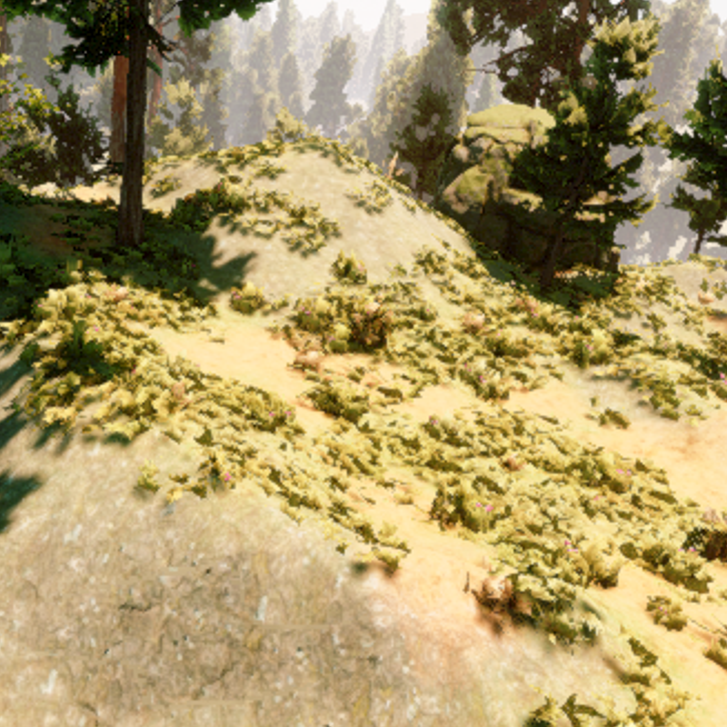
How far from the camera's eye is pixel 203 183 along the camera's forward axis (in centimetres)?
1520

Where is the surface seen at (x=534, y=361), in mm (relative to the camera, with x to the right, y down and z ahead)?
(2957, 18, 13244)

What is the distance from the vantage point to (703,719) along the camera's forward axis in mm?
6097

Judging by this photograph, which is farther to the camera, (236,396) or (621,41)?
(621,41)

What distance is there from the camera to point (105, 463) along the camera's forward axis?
706cm

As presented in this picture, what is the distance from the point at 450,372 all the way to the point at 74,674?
8.00 metres

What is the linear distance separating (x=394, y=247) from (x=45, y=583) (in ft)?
33.9

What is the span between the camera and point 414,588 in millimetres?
6088

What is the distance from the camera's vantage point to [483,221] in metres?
21.5

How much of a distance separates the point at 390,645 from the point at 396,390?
19.6ft

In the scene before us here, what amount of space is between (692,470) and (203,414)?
7.12 m

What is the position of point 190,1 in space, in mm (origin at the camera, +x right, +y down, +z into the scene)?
(-2899, -5872, 11850)

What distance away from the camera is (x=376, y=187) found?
1635 centimetres

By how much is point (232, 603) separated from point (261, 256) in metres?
8.83

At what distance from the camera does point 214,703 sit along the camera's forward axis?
5795 mm

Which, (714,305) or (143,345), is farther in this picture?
(714,305)

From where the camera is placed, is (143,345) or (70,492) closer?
(70,492)

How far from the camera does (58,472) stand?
7.05m

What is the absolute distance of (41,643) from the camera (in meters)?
6.07

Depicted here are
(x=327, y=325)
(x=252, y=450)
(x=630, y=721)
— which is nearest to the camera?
(x=630, y=721)

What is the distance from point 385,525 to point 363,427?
11.0 feet

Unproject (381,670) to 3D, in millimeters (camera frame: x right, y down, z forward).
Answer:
(127, 2525, 5709)

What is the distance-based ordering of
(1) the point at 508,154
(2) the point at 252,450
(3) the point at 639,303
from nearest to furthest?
(2) the point at 252,450
(3) the point at 639,303
(1) the point at 508,154
